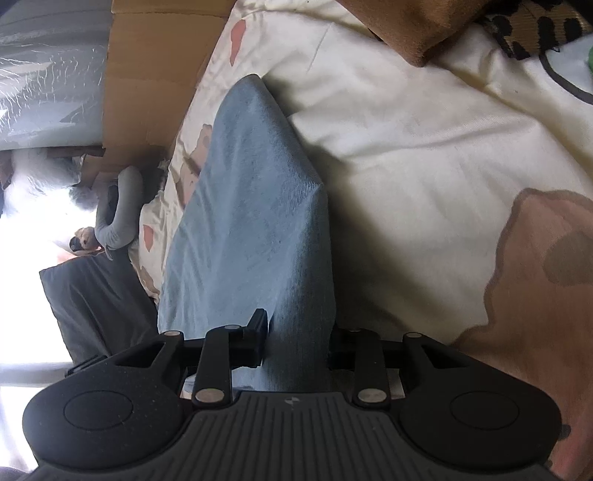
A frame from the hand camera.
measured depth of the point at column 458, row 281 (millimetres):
97
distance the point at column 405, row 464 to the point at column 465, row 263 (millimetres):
82
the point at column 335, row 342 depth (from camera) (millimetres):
99
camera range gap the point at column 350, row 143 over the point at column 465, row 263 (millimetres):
41
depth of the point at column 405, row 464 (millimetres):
36
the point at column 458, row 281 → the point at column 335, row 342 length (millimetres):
55
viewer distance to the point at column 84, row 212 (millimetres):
798
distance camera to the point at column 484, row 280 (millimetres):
87
